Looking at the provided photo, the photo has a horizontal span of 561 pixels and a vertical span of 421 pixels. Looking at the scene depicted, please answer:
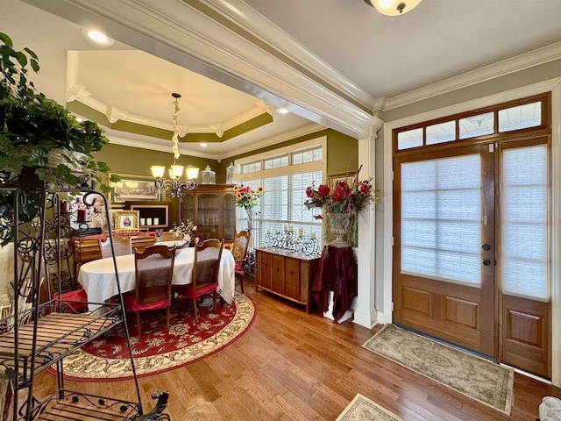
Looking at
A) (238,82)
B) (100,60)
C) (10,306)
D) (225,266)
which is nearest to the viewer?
(238,82)

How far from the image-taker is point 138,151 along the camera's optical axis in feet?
15.7

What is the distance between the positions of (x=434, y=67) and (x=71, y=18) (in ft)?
9.11

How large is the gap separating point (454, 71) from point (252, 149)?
11.7 feet

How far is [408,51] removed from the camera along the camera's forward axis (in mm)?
2043

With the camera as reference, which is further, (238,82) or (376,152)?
(376,152)

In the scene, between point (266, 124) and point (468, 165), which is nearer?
point (468, 165)

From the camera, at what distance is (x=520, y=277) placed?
216cm

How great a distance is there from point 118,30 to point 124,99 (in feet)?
8.89

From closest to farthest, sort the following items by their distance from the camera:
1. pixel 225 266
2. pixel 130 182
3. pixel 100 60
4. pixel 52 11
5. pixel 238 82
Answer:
pixel 52 11 → pixel 238 82 → pixel 100 60 → pixel 225 266 → pixel 130 182

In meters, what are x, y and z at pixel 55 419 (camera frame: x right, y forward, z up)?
(-0.88, 0.92, -0.82)

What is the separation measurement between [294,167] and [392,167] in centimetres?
174

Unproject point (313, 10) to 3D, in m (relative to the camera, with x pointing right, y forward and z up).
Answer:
(0.23, 1.63, 1.38)

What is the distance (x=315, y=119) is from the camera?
241 centimetres

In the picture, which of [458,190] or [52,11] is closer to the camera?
[52,11]

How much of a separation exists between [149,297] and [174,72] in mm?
2579

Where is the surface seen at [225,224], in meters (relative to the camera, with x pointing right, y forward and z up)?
(-1.20, 5.19, -0.30)

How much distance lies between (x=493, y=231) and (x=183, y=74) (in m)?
3.69

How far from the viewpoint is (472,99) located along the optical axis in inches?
93.8

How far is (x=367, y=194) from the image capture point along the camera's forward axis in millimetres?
2865

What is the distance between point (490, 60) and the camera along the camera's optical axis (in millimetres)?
2172

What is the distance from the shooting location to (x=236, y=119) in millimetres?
4238

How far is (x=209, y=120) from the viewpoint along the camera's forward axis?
14.1 ft
